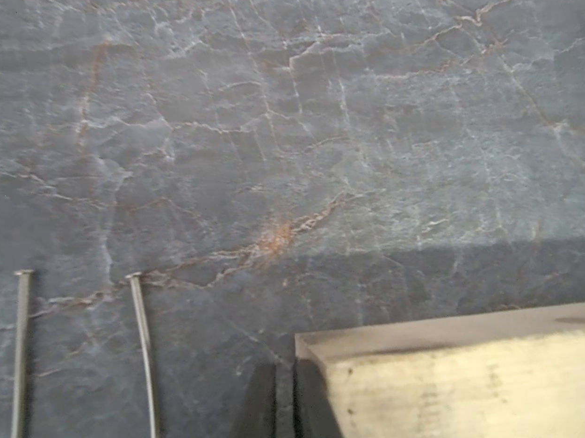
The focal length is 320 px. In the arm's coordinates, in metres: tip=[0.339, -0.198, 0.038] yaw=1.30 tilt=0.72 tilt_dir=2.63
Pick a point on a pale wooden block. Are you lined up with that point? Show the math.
Pale wooden block: pixel (504, 401)
Going straight down, the gripper lands at: (265, 361)
Error right in the picture ~ 0.070 m
Error up in the picture ~ -0.008 m
Picture right, in the arm's axes = (cos(yaw), sin(yaw)) = (cos(1.30), sin(1.30)) = (0.267, 0.964)
Picture up, in the arm's axes = (-sin(yaw), cos(yaw)) = (-0.964, 0.267)
Move = error right * picture right + error up * picture up = 0.070 * (0.267, 0.964) + (-0.008) * (-0.964, 0.267) = (0.026, 0.065) m
Goal = tip + move = (0.339, -0.198) + (0.026, 0.065) = (0.365, -0.133) m
Distance to move = sqrt(0.026**2 + 0.065**2) = 0.070 m
Lined up (within 0.02 m)? 0.070 >= 0.02, so no
